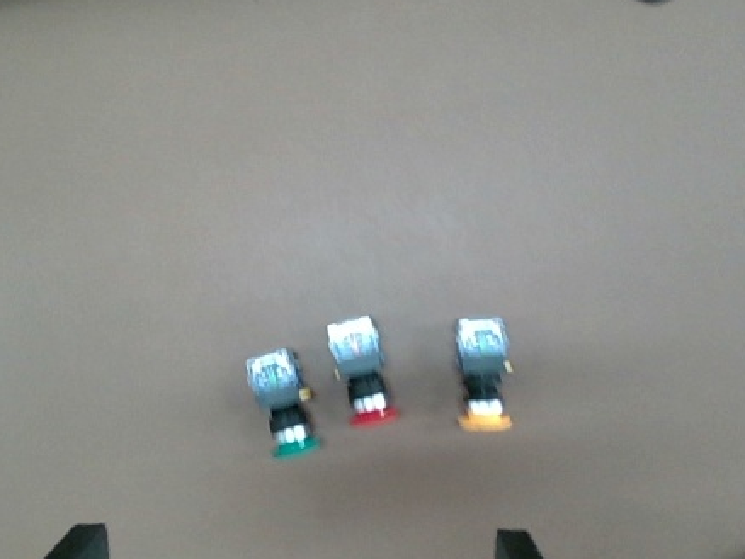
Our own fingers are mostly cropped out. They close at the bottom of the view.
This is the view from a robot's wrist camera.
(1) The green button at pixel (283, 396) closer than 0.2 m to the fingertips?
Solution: no
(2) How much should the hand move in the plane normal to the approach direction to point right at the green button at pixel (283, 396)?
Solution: 0.037 m to the left; 0.045 m down
